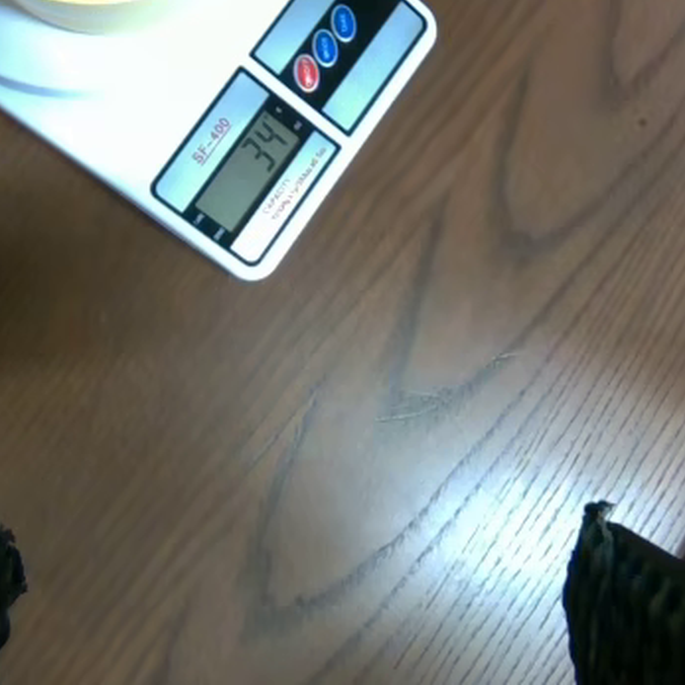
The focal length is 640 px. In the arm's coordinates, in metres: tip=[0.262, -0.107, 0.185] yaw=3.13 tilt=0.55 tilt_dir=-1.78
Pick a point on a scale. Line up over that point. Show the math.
Scale: at (218, 109)
Where the gripper would land: (243, 439)
Offset right in the picture ≈ -0.015 m
Offset up in the picture ≈ 0.140 m
Picture right, in the arm's axes = (cos(yaw), sin(yaw)) = (cos(3.13), sin(3.13)) = (-1.000, 0.012)
Picture up, in the arm's axes = (-sin(yaw), cos(yaw)) = (-0.012, -1.000)
Move = offset right × picture right + offset up × picture up = -0.015 × (-1.000, 0.012) + 0.140 × (-0.012, -1.000) = (0.013, -0.140) m
Goal = tip + move = (0.262, -0.107) + (0.013, -0.140) = (0.275, -0.247) m
Length of the move = √(0.013² + (-0.140)²) = 0.141 m
Lined up to begin with (within 0.02 m)? 0.141 ≥ 0.02, so no
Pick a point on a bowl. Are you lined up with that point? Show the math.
Bowl: at (117, 14)
Where the gripper would land: (243, 439)
Offset right in the picture ≈ -0.050 m
Offset up in the picture ≈ 0.152 m
Picture right, in the arm's axes = (cos(yaw), sin(yaw)) = (cos(3.13), sin(3.13)) = (-1.000, 0.012)
Picture up, in the arm's axes = (-sin(yaw), cos(yaw)) = (-0.012, -1.000)
Move = offset right × picture right + offset up × picture up = -0.050 × (-1.000, 0.012) + 0.152 × (-0.012, -1.000) = (0.048, -0.153) m
Goal = tip + move = (0.262, -0.107) + (0.048, -0.153) = (0.310, -0.260) m
Length of the move = √(0.048² + (-0.153)²) = 0.160 m
Lined up (within 0.02 m)? 0.160 ≥ 0.02, so no
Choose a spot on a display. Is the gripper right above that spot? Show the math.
Display: at (265, 149)
Where the gripper would land: (243, 439)
Offset right in the picture ≈ 0.007 m
Offset up in the picture ≈ 0.125 m
Picture right, in the arm's axes = (cos(yaw), sin(yaw)) = (cos(3.13), sin(3.13)) = (-1.000, 0.012)
Picture up, in the arm's axes = (-sin(yaw), cos(yaw)) = (-0.012, -1.000)
Move = offset right × picture right + offset up × picture up = 0.007 × (-1.000, 0.012) + 0.125 × (-0.012, -1.000) = (-0.009, -0.125) m
Goal = tip + move = (0.262, -0.107) + (-0.009, -0.125) = (0.253, -0.232) m
Length of the move = √((-0.009)² + (-0.125)²) = 0.125 m
Lined up (within 0.02 m)? 0.125 ≥ 0.02, so no
